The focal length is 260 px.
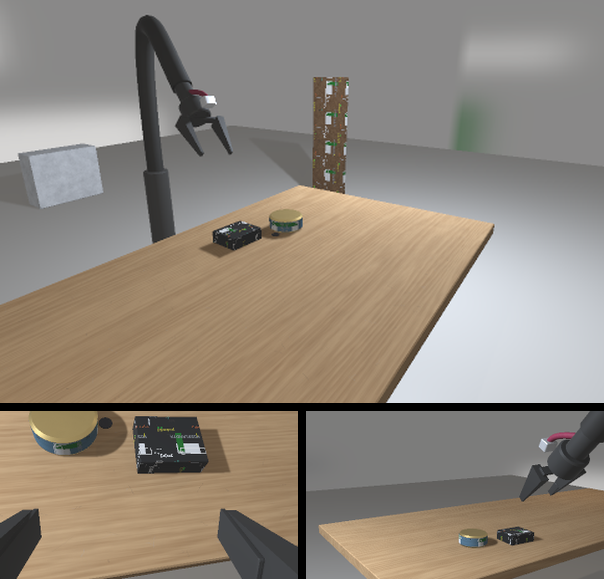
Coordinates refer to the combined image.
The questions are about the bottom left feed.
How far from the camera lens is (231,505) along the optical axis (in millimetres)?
338

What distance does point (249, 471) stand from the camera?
365mm

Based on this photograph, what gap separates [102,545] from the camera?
0.947 feet

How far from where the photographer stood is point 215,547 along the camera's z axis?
1.022ft

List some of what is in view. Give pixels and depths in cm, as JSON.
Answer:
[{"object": "box", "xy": [168, 444], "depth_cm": 32.5}, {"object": "can", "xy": [64, 422], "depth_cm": 30.4}, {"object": "coin", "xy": [105, 422], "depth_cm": 35.6}]
